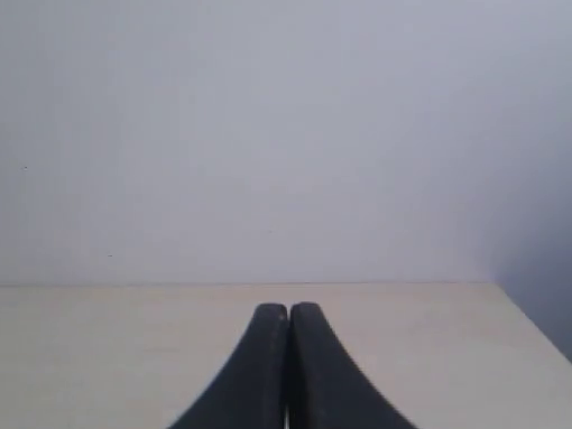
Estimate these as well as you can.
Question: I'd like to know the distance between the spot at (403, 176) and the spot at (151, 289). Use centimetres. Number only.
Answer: 35.7

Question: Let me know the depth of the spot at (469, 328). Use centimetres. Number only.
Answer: 68.7

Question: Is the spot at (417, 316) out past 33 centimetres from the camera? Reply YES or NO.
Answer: YES

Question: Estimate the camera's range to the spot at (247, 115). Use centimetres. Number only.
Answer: 63.8

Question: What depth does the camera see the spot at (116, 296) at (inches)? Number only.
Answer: 28.0

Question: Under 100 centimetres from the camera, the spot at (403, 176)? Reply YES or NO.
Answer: YES

